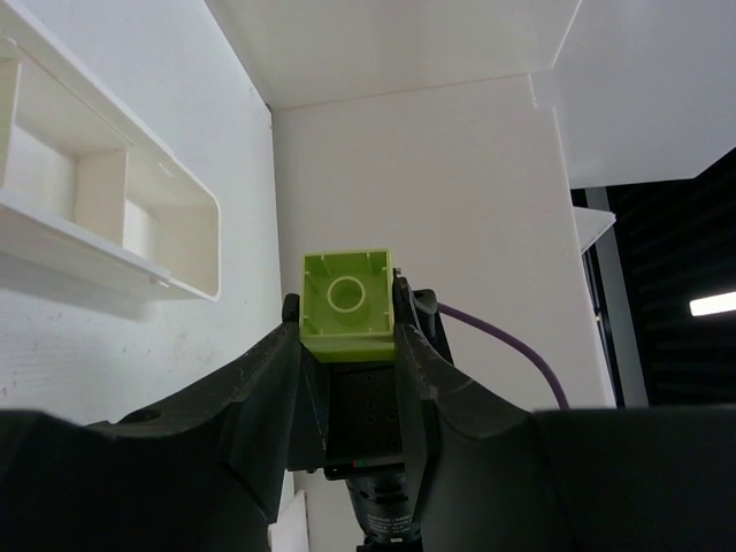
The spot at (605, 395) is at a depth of 75.7 cm.
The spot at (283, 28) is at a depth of 68.8 cm.
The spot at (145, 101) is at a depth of 41.5 cm.
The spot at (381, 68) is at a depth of 80.7 cm.
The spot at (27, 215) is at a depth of 19.5 cm.
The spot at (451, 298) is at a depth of 80.5 cm.
